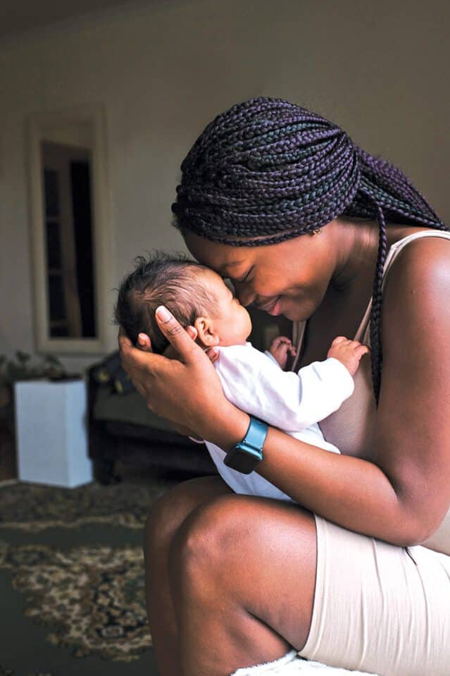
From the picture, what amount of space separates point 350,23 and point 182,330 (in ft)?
11.3

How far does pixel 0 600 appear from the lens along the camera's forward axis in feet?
8.36

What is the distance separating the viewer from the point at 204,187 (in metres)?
1.13

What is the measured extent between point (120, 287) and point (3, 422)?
4.17 meters

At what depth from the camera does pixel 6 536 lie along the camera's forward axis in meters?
3.19

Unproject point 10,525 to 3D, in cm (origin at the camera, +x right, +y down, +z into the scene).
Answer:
(-98, 86, 335)

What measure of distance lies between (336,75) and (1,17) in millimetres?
2512

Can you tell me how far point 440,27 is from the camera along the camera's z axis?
3.72 metres

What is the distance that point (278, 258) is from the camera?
46.3 inches

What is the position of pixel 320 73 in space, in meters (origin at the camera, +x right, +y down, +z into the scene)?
(0.54, -1.50, 4.15)

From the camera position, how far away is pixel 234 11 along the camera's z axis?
4460mm

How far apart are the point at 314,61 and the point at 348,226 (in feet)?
10.7

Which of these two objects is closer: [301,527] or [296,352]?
[301,527]

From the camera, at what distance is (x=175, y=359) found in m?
1.16

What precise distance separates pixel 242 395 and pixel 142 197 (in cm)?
398

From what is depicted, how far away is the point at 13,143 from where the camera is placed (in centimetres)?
556

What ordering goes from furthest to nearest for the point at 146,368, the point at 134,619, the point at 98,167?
the point at 98,167, the point at 134,619, the point at 146,368

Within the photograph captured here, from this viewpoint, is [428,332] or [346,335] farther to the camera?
[346,335]

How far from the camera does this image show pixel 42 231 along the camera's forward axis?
17.7 feet

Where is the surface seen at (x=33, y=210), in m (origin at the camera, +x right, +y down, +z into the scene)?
(-1.43, -0.95, 5.43)

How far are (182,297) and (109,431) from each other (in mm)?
2847

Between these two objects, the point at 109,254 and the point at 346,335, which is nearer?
the point at 346,335

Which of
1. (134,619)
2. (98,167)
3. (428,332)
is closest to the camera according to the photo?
(428,332)
